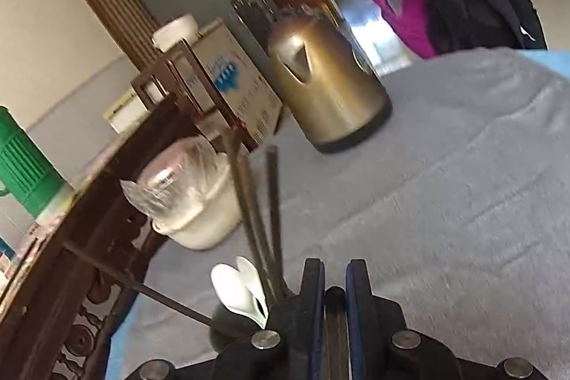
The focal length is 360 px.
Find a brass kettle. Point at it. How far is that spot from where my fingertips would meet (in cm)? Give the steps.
Where the fingertips would meet: pixel (333, 273), depth: about 12.9 cm
Brass kettle: pixel (336, 96), depth: about 53.3 cm
Forward = object depth - fingertip depth = 53.3 - 12.9 = 40.4 cm
Right of the fingertips: about 0.7 cm
Down from the fingertips: about -15.1 cm
Straight-line distance = sqrt(forward^2 + right^2 + down^2) = sqrt(40.4^2 + 0.7^2 + (-15.1)^2) = 43.1 cm
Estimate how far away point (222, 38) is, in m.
2.323
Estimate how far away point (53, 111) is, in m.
1.513
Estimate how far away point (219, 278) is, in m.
0.290
